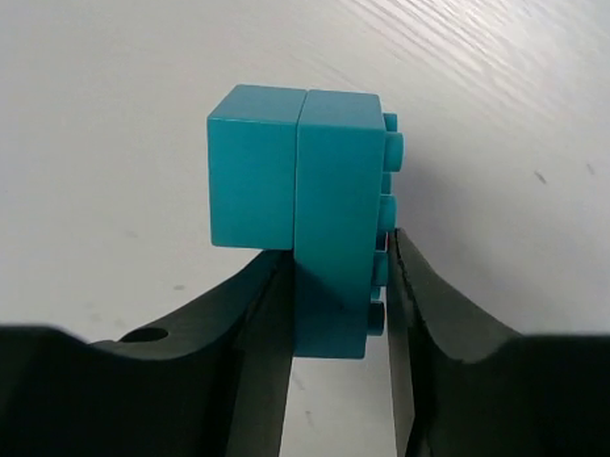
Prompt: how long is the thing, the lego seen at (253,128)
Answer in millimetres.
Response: About 40 mm

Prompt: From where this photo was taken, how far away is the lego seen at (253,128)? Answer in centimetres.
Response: About 10.9 cm

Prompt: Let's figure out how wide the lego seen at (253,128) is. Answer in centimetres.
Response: About 1.8 cm

